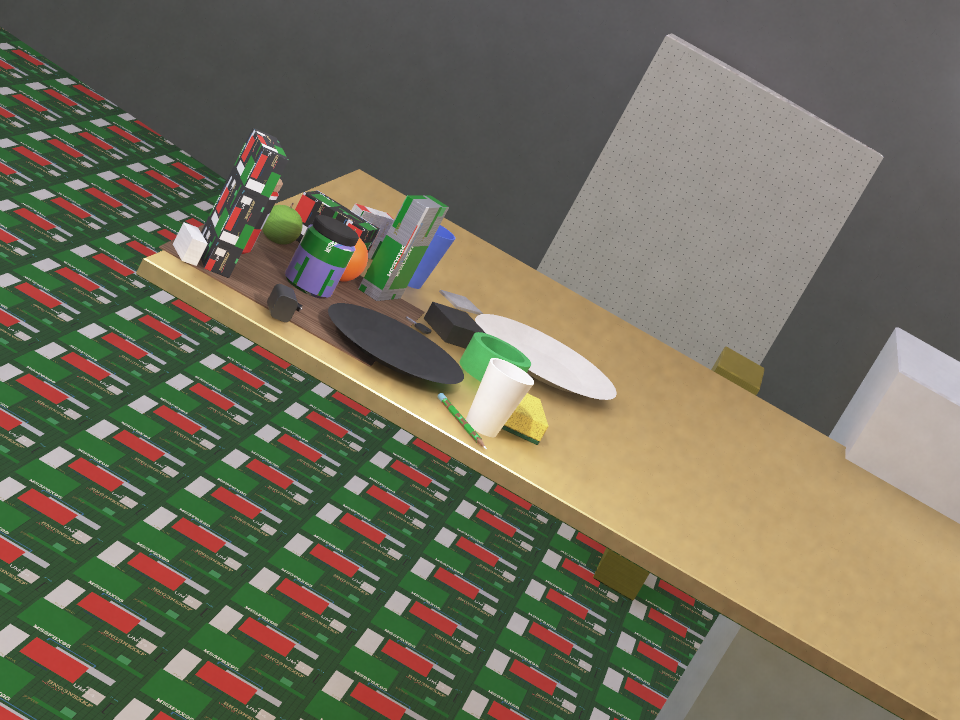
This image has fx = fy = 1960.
The distance between the camera and the plate at column 395, row 344 comes out to 2.91 metres.
Relative to the camera, pixel column 405, row 368 sits at a depth of 2.83 metres.
The estimated depth of the tile at column 460, row 302 from the camera is 3.31 metres.
